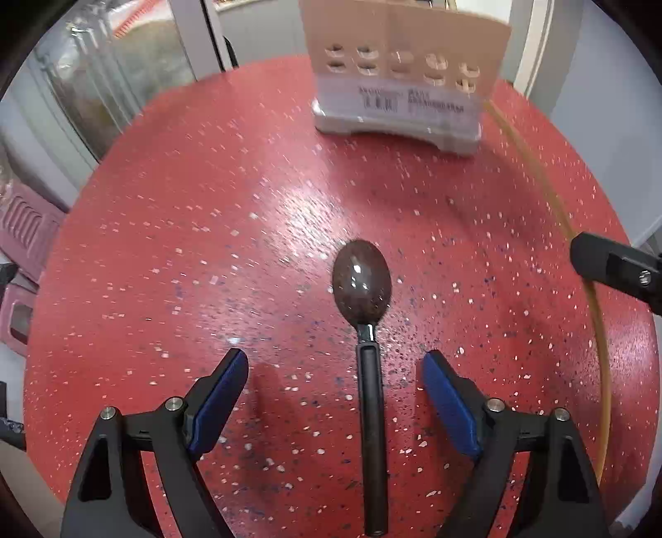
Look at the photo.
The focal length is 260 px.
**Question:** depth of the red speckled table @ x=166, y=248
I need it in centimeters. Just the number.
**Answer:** 15.7

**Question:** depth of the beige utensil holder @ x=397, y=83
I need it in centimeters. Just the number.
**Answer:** 13.6

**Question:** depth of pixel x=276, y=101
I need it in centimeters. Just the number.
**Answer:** 23.7

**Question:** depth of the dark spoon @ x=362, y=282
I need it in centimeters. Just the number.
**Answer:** 12.3

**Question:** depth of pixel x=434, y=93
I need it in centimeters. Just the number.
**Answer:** 13.5

